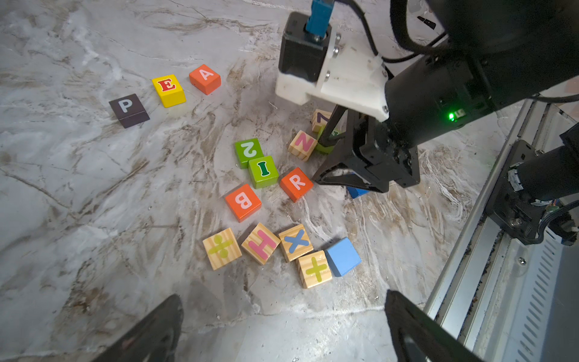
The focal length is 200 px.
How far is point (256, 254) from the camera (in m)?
0.21
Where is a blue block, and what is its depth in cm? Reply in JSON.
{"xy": [342, 257], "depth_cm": 22.2}
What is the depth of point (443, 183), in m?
0.31
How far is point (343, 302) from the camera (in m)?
0.22
